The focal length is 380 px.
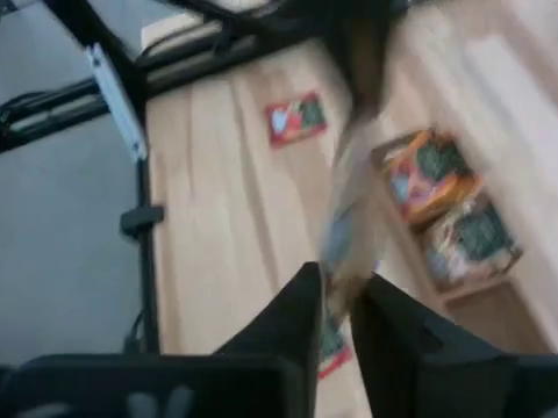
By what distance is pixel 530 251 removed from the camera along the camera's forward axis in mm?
355

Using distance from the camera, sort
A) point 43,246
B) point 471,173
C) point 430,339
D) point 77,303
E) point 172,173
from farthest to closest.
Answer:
point 43,246, point 77,303, point 172,173, point 471,173, point 430,339

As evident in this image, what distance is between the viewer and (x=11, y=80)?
2268 millimetres

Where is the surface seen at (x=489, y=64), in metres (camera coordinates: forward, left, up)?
(0.463, -0.267, 0.183)

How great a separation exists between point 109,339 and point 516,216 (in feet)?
4.586

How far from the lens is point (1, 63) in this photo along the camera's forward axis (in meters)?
2.381

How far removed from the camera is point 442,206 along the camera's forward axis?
34.4 cm

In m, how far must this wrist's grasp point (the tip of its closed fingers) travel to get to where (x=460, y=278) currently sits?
0.268

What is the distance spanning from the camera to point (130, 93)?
1.828ft

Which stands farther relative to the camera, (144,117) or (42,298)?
(42,298)

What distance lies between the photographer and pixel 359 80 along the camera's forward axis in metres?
0.087

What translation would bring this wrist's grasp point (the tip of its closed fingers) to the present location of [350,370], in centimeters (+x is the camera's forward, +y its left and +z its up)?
(24.1, -5.1, -13.3)

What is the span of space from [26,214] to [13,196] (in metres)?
0.154

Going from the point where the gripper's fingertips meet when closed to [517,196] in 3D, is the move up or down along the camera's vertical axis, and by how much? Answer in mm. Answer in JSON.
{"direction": "up", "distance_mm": 32}

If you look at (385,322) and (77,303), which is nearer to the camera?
(385,322)

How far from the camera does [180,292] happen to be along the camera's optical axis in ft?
1.411

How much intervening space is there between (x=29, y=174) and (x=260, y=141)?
1825mm

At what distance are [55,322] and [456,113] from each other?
5.178 feet

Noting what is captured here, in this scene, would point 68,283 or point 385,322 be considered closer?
point 385,322

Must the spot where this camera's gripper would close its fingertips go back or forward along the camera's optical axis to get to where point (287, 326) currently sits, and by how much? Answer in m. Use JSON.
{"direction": "back", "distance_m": 0.041}

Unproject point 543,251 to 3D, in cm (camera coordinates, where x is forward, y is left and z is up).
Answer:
(35.2, -25.7, -4.1)

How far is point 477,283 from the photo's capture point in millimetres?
315

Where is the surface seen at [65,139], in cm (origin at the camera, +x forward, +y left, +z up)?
(193.2, 106.5, 34.6)

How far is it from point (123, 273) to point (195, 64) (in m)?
1.130

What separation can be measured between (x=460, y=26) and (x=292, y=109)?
0.852ft

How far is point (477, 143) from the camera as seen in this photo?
1.377 feet

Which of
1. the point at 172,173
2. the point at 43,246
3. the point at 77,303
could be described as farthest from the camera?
the point at 43,246
